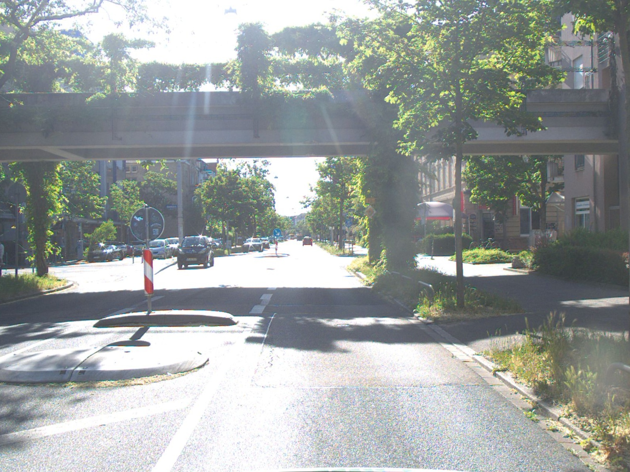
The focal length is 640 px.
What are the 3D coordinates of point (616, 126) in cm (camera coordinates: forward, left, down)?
(2213, -1060, -368)

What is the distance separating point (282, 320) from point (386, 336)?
102 inches

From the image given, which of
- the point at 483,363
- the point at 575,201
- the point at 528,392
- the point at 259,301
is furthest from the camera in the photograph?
the point at 575,201

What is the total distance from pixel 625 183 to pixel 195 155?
1626 centimetres

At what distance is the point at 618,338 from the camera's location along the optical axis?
717 centimetres

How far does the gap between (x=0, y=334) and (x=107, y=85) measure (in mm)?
12645

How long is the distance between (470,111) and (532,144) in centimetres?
1532

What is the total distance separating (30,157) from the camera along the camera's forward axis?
25.9 m

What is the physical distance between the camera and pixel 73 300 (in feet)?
56.6

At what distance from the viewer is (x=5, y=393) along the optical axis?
21.1ft

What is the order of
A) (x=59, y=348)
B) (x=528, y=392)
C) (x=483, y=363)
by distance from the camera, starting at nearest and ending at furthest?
(x=528, y=392) < (x=483, y=363) < (x=59, y=348)

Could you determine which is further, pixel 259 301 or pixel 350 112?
pixel 350 112

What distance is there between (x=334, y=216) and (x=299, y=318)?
53.8 m

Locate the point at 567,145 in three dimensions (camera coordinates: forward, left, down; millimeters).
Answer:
(25768, -10335, -3532)

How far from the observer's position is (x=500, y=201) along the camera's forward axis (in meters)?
44.6

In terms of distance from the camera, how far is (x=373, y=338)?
957 centimetres

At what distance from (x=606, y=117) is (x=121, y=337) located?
19.2 meters

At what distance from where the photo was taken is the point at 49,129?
22295mm

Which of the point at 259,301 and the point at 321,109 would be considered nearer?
the point at 259,301

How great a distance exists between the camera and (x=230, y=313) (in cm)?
1183

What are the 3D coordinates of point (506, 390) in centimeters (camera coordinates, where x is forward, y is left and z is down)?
(646, -196, 151)

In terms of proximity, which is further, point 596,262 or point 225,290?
point 225,290

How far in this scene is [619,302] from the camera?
1187 centimetres
